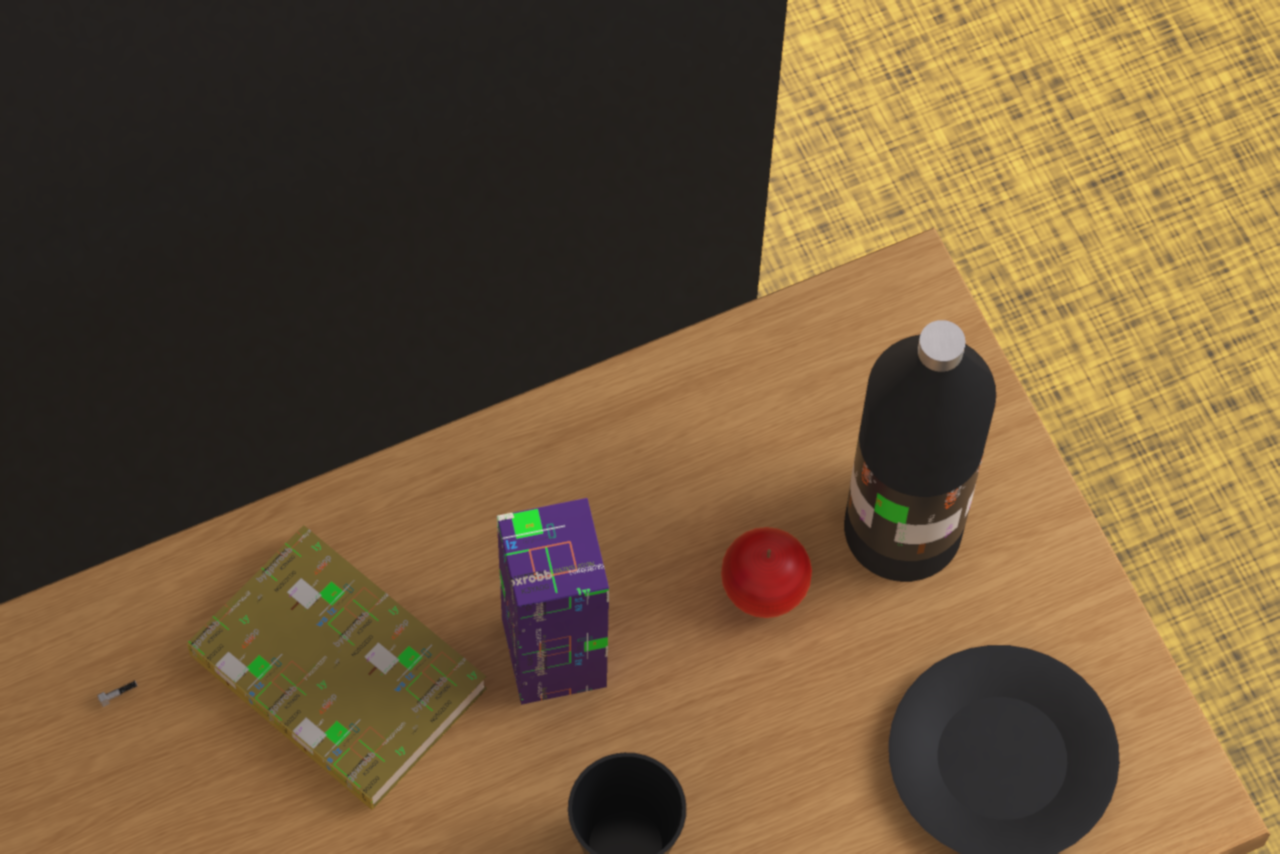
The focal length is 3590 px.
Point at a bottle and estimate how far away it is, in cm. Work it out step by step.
Pixel: (918, 453)
Endpoints: (858, 435), (980, 465)
Span in the image = √((980 - 858)² + (465 - 435)²) = 126 px
Real span ≈ 8.7 cm
Distance = focal length · real span / span in the image = 3590 · 8.7 / 126 = 247.9 cm
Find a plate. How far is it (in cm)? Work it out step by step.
Pixel: (1004, 752)
Endpoints: (889, 749), (1118, 749)
Span in the image = 1118 - 889 = 229 px
Real span ≈ 16.4 cm
Distance = focal length · real span / span in the image = 3590 · 16.4 / 229 = 257.1 cm
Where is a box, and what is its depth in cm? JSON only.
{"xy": [554, 600], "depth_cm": 241.7}
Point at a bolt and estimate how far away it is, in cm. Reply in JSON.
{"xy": [115, 693], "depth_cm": 257.5}
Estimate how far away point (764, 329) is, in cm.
271.5
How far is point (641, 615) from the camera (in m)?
2.62
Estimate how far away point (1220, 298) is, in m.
3.50
